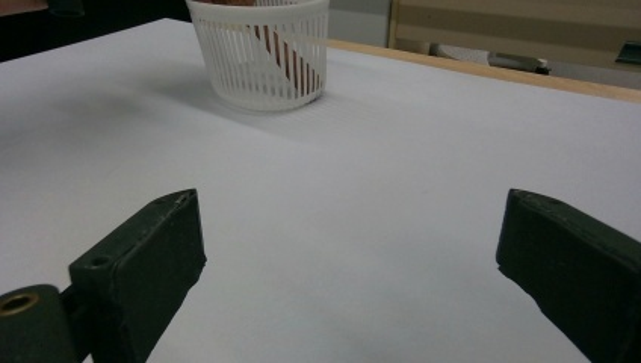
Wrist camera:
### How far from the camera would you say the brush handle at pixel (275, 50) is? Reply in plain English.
Roughly 282 millimeters.

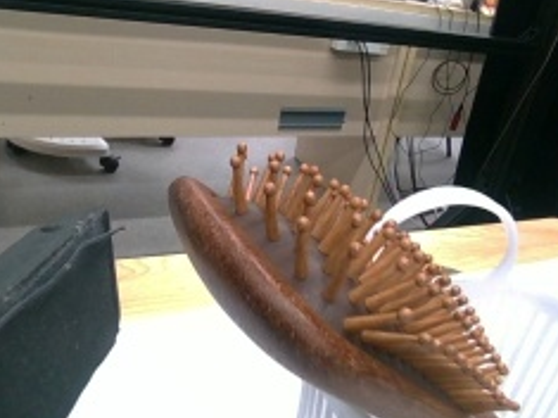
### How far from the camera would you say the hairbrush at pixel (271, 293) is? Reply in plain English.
Roughly 103 millimeters.

